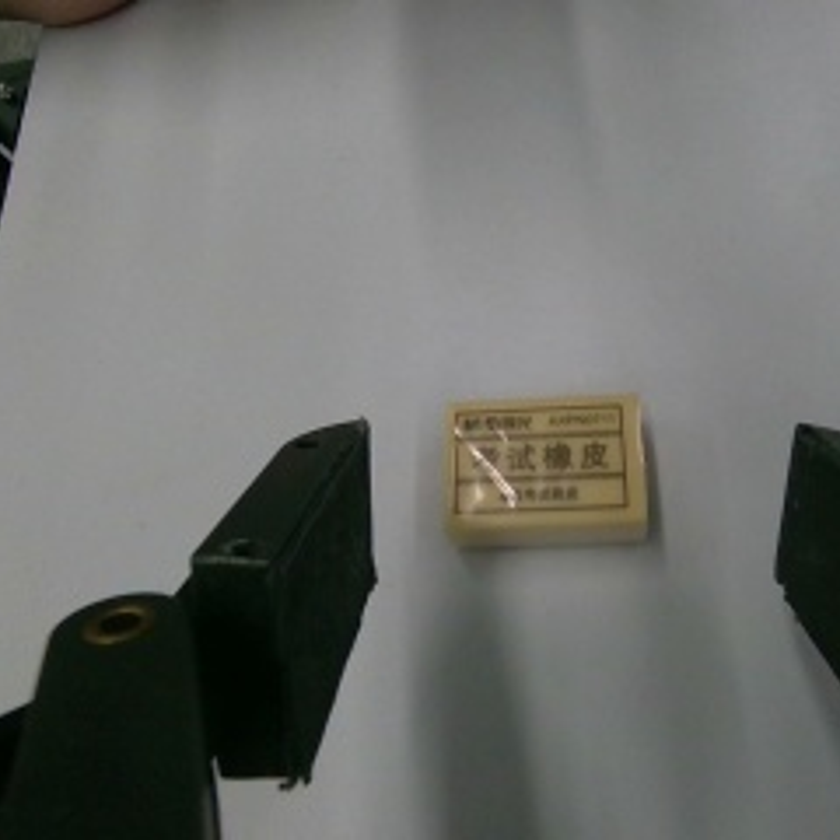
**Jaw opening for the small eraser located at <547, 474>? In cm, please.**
Best guess: 3.2 cm.

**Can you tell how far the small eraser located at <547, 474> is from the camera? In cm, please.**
I'd say 12.2 cm.

